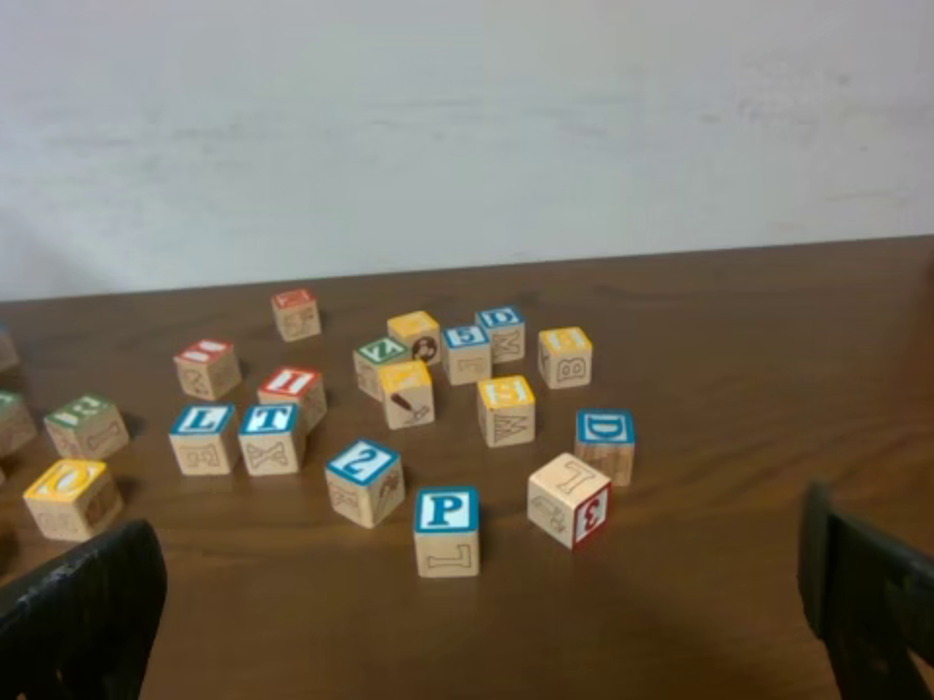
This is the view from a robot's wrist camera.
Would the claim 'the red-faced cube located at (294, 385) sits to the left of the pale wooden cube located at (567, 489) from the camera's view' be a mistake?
no
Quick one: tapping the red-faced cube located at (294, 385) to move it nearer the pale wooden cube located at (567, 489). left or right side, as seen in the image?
left
